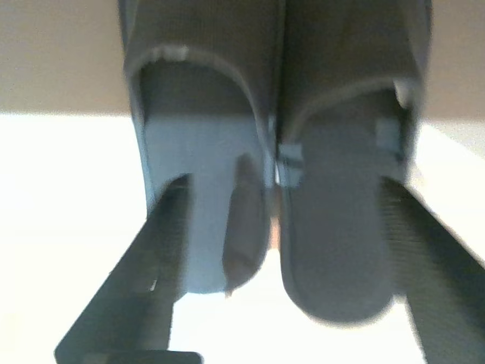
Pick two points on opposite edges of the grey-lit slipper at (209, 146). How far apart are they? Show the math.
Physical size ≈ 8.8 cm
Edges: (139, 146), (274, 146)
Size in pixels = 274 - 139 = 135 px
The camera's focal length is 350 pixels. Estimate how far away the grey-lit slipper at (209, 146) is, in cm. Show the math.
Depth = focal length · physical size / size in pixels = 350 · 8.8 / 135 = 22.8 cm
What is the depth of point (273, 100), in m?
0.22
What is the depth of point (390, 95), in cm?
22.6
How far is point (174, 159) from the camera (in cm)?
22.7
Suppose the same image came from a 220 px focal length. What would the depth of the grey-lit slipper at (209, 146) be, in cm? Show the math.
Depth = focal length · physical size / size in pixels = 220 · 8.8 / 135 = 14.3 cm
